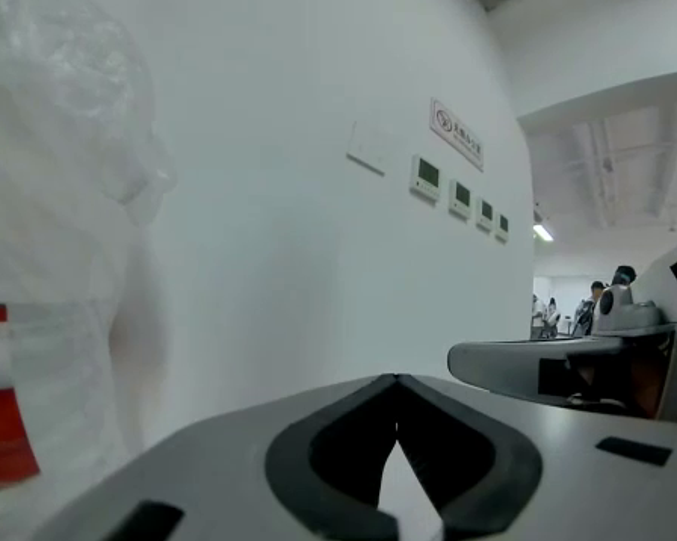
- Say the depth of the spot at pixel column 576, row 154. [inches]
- That's 75.7 inches.
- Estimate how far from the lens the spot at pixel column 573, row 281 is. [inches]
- It's about 162.6 inches away.
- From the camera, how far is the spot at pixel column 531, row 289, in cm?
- The depth is 79.7 centimetres.
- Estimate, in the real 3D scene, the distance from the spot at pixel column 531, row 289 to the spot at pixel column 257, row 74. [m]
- 1.191 metres or so.
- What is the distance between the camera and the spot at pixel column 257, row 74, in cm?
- Depth: 30.2 centimetres.
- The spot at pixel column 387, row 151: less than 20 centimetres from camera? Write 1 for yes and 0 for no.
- 0
